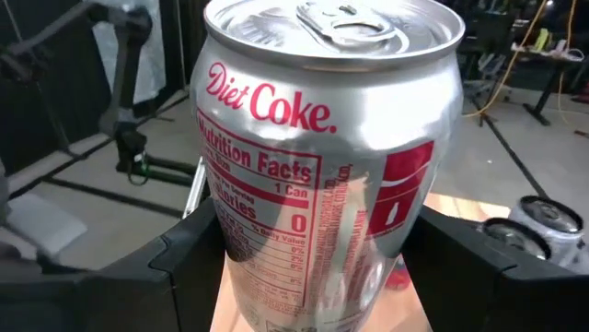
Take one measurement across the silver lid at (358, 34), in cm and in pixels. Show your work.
True size ≈ 4.7 cm
Edges: (212, 34), (462, 34)
Apparent size = 462 − 212 = 250 px
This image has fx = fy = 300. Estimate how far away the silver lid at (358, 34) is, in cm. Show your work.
Depth = focal length × true size ÷ apparent size = 300 × 4.7 ÷ 250 = 5.6 cm
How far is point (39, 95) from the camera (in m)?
2.20
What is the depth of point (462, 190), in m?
2.23
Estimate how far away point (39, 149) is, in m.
2.30
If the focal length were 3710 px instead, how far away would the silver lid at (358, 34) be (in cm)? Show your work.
Depth = focal length × true size ÷ apparent size = 3710 × 4.7 ÷ 250 = 69.7 cm
